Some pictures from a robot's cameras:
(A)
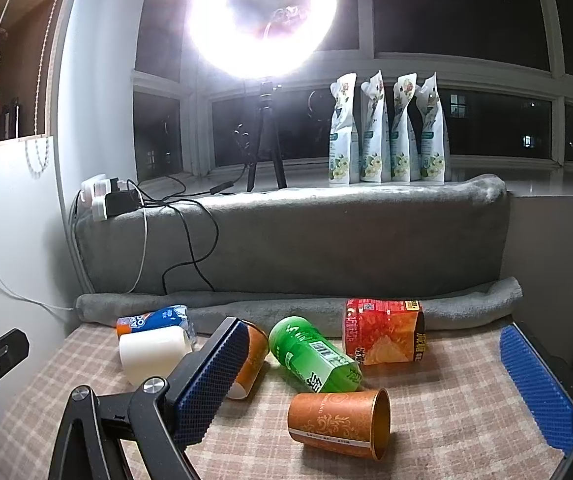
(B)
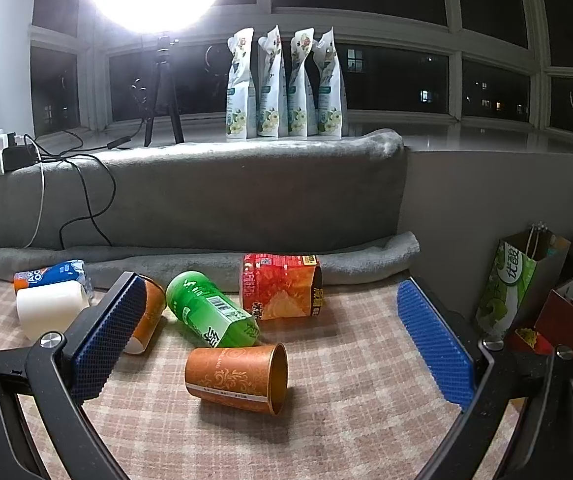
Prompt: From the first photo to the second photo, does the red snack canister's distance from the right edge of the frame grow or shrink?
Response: Grow

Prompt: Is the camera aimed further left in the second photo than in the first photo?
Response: No

